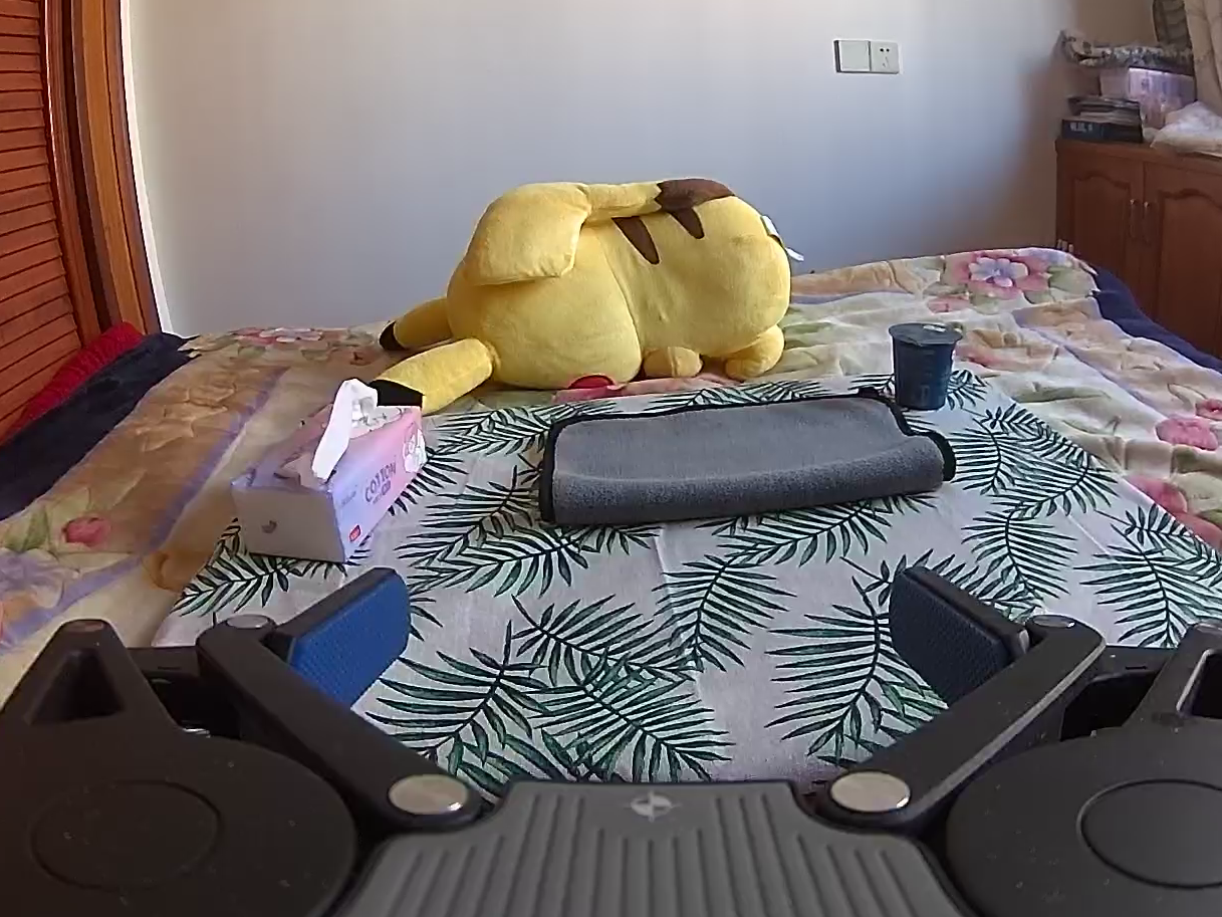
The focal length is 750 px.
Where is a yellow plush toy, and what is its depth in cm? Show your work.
Location: (656, 279)
Opposite edges: (572, 184), (592, 375)
Apparent span = √((592 − 572)² + (375 − 184)²) = 192 px
True span ≈ 21.2 cm
Depth = focal length × true span / apparent span = 750 × 21.2 / 192 = 82.8 cm
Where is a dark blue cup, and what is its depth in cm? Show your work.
Location: (924, 347)
Opposite edges: (926, 322), (926, 409)
Apparent span = 409 − 322 = 87 px
True span ≈ 7.9 cm
Depth = focal length × true span / apparent span = 750 × 7.9 / 87 = 68.1 cm
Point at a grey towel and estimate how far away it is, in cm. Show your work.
Location: (623, 469)
Opposite edges: (542, 475), (945, 443)
Apparent span = √((945 − 542)² + (475 − 443)²) = 404 px
True span ≈ 28.3 cm
Depth = focal length × true span / apparent span = 750 × 28.3 / 404 = 52.5 cm
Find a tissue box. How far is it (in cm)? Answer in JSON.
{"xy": [287, 519], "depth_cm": 44.8}
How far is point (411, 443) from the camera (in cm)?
55.7
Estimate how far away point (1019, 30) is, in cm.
166.4
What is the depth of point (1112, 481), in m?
0.492
